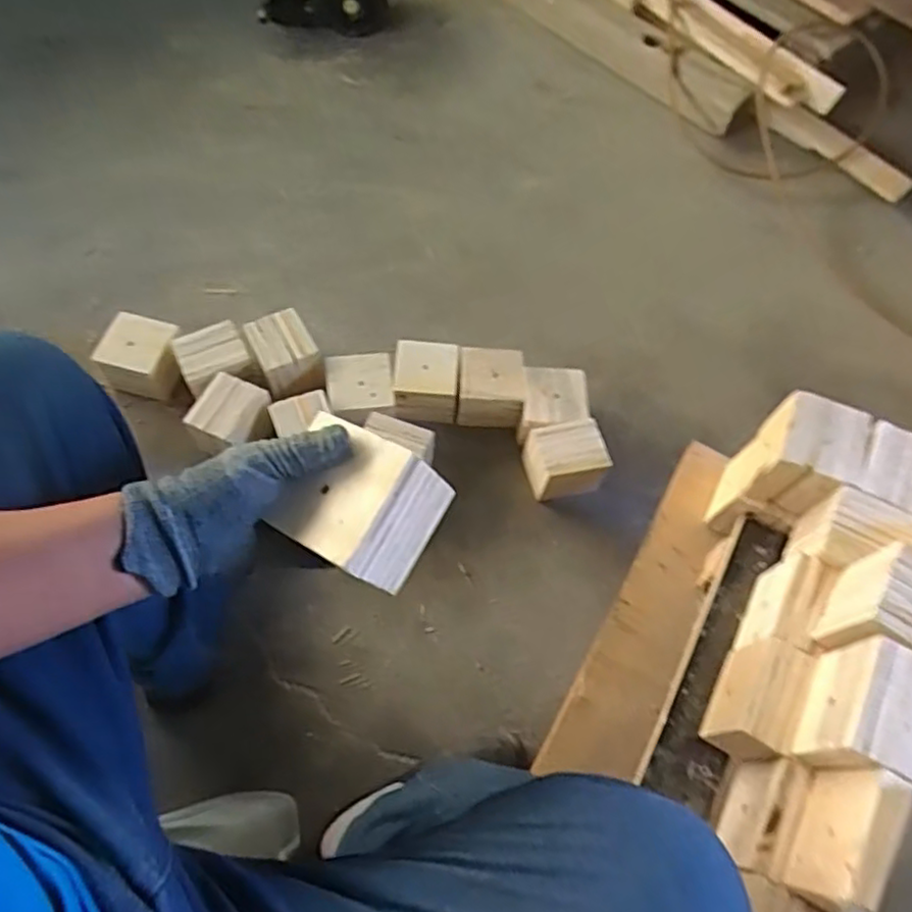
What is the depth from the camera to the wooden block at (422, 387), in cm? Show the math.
Opposite edges: (425, 341), (425, 422)
Real span parallel to the image plane ≈ 12.1 cm
Span in pixels = 422 - 341 = 81 px
Focal length ≈ 680 px
Depth = focal length · real span / span in pixels = 680 · 12.1 / 81 = 101.6 cm
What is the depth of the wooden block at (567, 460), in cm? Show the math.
Opposite edges: (523, 468), (608, 450)
Real span parallel to the image plane ≈ 12.6 cm
Span in pixels = √((608 - 523)² + (468 - 450)²) = 87 px
Depth = focal length · real span / span in pixels = 680 · 12.6 / 87 = 98.5 cm
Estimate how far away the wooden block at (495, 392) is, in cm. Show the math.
Opposite edges: (491, 348), (491, 427)
Real span parallel to the image plane ≈ 12.1 cm
Span in pixels = 427 - 348 = 79 px
Depth = focal length · real span / span in pixels = 680 · 12.1 / 79 = 104.2 cm
